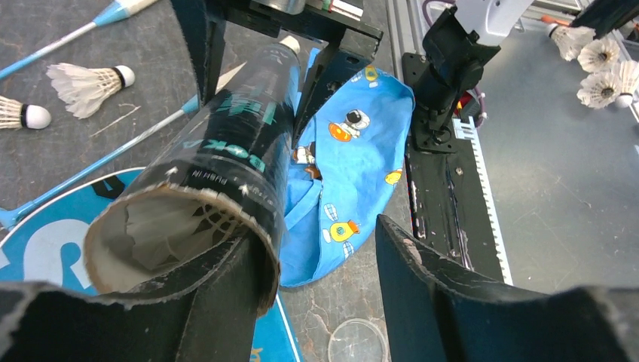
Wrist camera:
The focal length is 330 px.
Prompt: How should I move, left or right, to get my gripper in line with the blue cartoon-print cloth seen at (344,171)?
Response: Right.

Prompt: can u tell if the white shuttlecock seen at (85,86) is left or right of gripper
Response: Left.

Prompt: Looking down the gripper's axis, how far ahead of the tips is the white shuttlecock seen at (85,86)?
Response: 23.8 cm.

